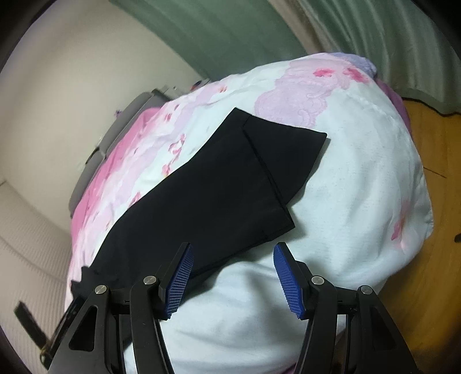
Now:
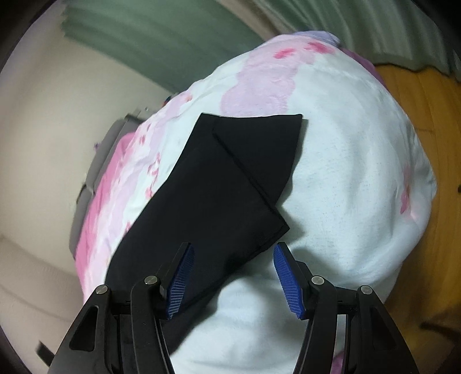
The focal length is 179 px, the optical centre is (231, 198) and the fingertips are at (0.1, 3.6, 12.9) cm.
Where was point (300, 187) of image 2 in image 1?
[310, 195]
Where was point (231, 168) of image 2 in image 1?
[255, 164]
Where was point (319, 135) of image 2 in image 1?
[336, 155]
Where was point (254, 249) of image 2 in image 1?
[260, 238]
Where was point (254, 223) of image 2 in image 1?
[265, 216]
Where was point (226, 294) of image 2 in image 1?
[224, 274]
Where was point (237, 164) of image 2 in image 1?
[260, 163]
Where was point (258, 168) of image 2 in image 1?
[278, 170]
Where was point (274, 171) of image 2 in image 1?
[291, 176]
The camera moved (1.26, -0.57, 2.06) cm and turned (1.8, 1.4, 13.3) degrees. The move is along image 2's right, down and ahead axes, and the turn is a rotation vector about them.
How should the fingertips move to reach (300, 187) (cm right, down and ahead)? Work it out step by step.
Same point in image 1: (310, 195)
Lens distortion: small
Corrected for the turn = (310, 195) rotated by (-1.8, -1.4, -13.3) degrees = (303, 183)
Shift in y = 183 − 187 = -4 px, too small to triangulate
Depth ≈ 14.0 cm
Right of the camera ≈ 5.7 cm
Down from the camera ≈ -0.9 cm
Offset = (right, down, depth) − fingertips = (5.7, -0.9, 14.0) − (0.1, 3.6, 12.9) = (5.6, -4.5, 1.1) cm
Would closing now pinch that exact spot? no
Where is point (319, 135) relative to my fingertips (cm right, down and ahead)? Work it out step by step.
Same point in image 1: (336, 155)
Lens distortion: too large to triangulate
Depth ≈ 13.7 cm
Right of the camera ≈ 7.7 cm
Down from the camera ≈ -5.6 cm
Offset = (right, down, depth) − fingertips = (7.7, -5.6, 13.7) − (0.1, 3.6, 12.9) = (7.6, -9.2, 0.8) cm
Would closing now pinch that exact spot? no
